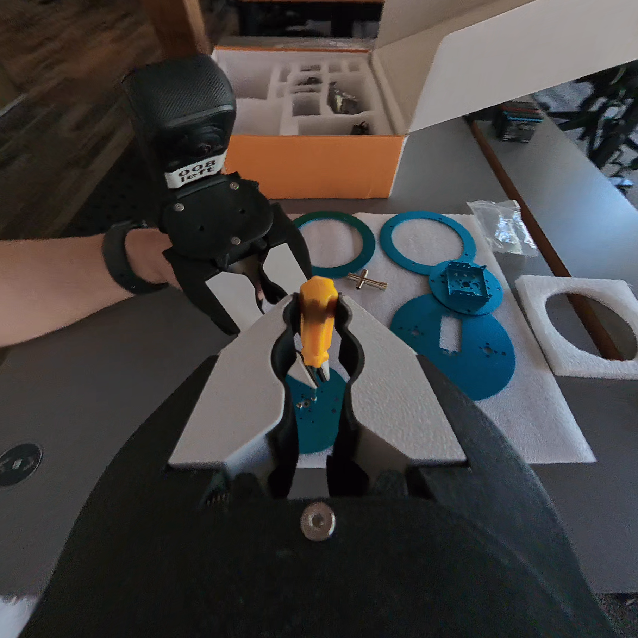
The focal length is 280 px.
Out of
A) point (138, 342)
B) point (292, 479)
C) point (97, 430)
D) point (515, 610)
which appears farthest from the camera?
point (138, 342)

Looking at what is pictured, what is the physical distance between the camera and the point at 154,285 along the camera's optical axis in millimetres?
274

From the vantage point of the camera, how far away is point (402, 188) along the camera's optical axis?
0.44 meters

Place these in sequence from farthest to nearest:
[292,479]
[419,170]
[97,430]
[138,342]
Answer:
[419,170] → [138,342] → [97,430] → [292,479]

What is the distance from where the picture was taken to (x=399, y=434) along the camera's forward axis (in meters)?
0.07

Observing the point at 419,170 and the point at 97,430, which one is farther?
the point at 419,170

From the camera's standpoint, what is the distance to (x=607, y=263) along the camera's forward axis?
0.35 metres

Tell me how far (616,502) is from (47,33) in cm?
561.0

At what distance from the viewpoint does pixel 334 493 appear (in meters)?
0.21

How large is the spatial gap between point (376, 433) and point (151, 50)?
4.43 metres

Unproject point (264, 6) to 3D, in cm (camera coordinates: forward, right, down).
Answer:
(131.1, -24.7, -141.1)

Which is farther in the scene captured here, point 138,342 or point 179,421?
point 138,342

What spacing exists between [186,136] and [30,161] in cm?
263.3

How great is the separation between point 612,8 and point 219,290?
1.445 feet

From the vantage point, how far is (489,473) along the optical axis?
0.06 m

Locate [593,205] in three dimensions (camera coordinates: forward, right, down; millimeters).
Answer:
(415, 403, -167)

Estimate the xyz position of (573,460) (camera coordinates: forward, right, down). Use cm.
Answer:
(22.1, 20.2, 11.3)

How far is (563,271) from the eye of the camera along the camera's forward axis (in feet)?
1.13

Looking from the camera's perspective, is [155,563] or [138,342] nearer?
[155,563]

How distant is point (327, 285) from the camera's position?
128mm

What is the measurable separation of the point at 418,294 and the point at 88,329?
350 millimetres

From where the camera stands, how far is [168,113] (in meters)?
0.12

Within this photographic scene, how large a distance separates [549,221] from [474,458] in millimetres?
467
